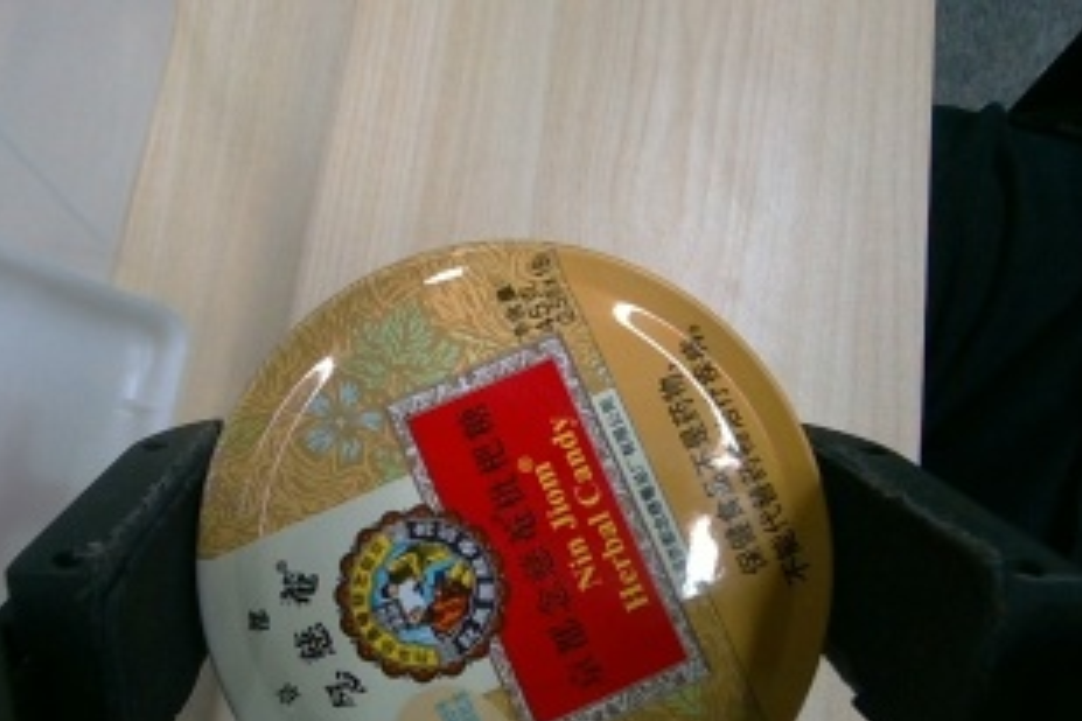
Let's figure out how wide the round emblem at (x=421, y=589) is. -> 1.7 centimeters
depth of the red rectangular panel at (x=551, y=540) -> 7.8 centimeters
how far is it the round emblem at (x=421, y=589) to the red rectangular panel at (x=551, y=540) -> 1.4 centimeters
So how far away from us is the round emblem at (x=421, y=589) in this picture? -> 7.8 centimeters
